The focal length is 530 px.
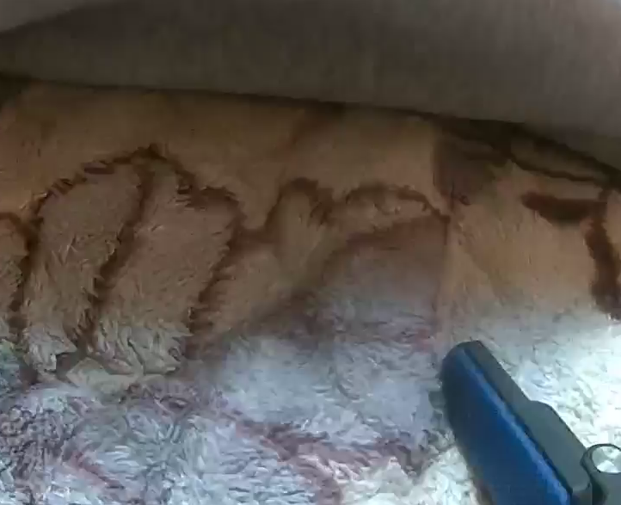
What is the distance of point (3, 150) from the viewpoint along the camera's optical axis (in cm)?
13.2

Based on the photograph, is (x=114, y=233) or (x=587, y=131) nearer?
(x=114, y=233)

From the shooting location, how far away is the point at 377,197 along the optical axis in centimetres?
14.2

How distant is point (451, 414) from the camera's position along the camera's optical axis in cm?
10.7

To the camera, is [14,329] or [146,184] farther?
[146,184]

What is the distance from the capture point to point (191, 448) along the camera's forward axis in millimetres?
92

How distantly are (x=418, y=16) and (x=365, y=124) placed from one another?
2.06 inches

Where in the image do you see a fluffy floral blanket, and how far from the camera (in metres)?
[187, 265], 0.118 metres

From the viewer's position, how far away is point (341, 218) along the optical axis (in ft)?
0.44

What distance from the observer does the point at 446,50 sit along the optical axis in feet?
0.40

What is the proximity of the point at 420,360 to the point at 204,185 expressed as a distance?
2.76 inches

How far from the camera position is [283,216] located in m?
0.13

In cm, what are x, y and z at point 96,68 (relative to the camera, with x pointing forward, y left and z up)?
(14.5, 6.5, 5.6)

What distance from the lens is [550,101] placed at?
0.435ft

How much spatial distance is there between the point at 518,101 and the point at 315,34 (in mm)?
60

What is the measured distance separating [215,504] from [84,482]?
2.5 cm

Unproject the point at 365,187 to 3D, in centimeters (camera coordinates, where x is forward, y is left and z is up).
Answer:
(14.4, -1.5, 1.7)

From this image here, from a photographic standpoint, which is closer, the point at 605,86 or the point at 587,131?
the point at 605,86
